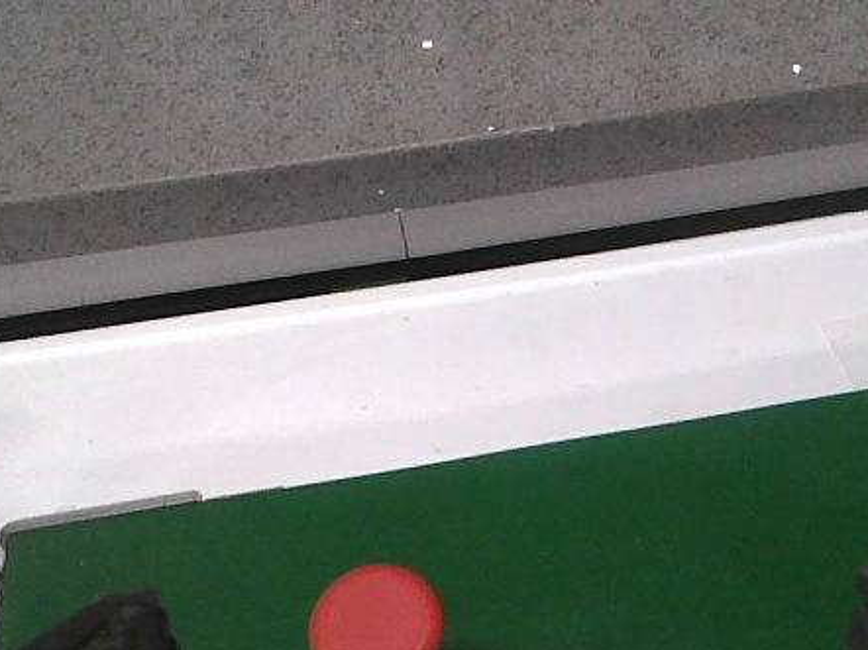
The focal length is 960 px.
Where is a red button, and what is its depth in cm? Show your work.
Location: (378, 623)
Edge pixels: (311, 628), (442, 628)
Size in pixels = 442 − 311 = 131 px
True size ≈ 4.0 cm
Depth = focal length × true size ÷ size in pixels = 960 × 4.0 ÷ 131 = 29.3 cm
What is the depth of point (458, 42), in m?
0.506
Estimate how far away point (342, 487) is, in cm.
38.5
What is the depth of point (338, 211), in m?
0.486
